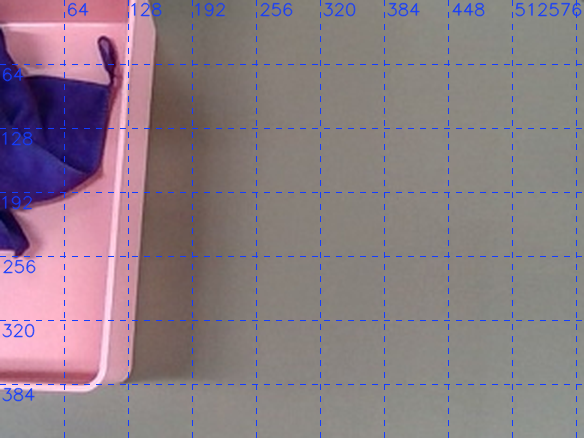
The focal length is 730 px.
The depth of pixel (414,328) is 555 millimetres.
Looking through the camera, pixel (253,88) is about 614 millimetres away.
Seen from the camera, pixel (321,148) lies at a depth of 597 millimetres.
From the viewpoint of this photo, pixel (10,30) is 634 millimetres away.
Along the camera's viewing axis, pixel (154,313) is 568 millimetres out.
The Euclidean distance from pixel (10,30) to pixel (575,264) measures 512 millimetres.
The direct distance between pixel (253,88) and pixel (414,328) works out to 239 millimetres.
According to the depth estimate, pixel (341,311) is 561 millimetres from the camera.
